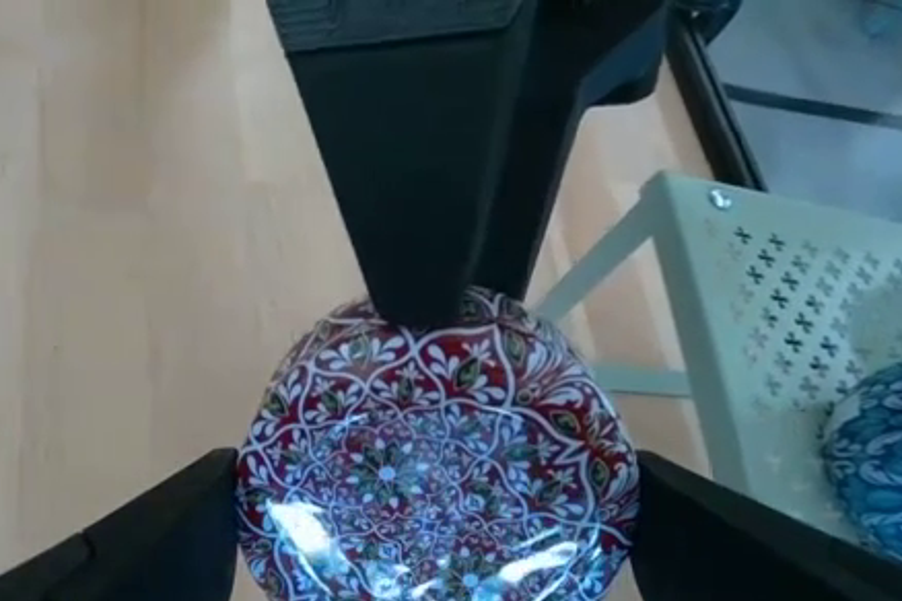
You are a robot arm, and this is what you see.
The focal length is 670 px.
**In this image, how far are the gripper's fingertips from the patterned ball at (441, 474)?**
approx. 0.013 m

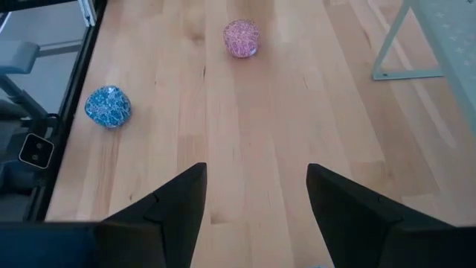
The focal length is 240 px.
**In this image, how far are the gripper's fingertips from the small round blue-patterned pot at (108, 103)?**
approx. 0.332 m

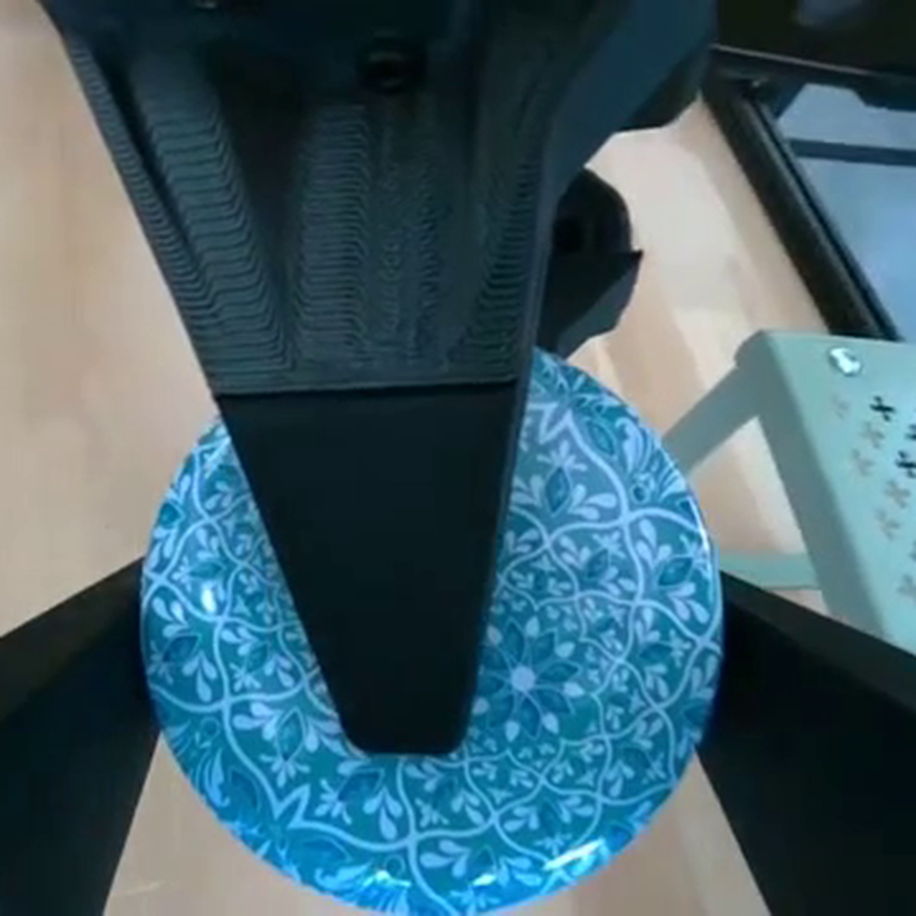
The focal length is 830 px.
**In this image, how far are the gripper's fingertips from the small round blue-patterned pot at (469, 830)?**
approx. 0.033 m

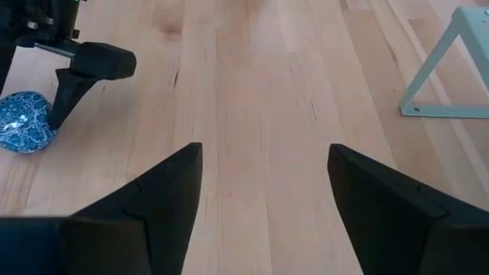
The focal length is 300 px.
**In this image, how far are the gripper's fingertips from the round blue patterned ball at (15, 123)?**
approx. 0.301 m

